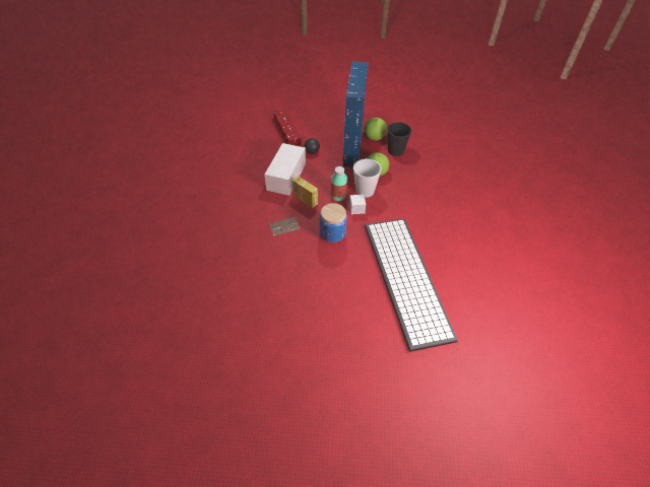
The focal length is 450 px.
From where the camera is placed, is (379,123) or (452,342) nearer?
(452,342)

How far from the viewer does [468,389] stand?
1103 millimetres

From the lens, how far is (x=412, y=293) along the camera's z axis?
4.112 ft

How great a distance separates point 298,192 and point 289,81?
2.310 ft

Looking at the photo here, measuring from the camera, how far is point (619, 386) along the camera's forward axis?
111.0 cm

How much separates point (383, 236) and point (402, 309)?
25.8 centimetres

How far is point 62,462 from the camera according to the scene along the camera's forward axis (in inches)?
39.14

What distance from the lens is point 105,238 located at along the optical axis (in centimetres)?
139.0

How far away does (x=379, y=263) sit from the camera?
1.323 meters

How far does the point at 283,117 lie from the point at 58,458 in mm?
1274

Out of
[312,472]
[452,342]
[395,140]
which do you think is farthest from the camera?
[395,140]

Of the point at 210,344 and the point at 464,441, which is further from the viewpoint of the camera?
the point at 210,344

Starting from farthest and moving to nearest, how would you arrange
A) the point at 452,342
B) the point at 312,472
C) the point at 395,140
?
1. the point at 395,140
2. the point at 452,342
3. the point at 312,472

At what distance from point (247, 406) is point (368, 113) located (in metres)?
1.217

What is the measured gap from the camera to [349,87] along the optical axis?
4.640ft

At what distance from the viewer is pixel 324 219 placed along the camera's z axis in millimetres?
1320

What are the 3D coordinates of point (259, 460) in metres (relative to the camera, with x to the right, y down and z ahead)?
(-0.145, 0.478, 0.999)

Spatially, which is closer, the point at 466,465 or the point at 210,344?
the point at 466,465

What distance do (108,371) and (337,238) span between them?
2.330 feet

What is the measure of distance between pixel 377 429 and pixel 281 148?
94.8 centimetres

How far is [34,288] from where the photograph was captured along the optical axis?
1.276 meters

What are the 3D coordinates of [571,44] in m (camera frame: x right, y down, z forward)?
(1.174, -0.951, 2.159)

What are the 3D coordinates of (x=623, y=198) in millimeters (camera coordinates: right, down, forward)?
(997, -151, 1515)
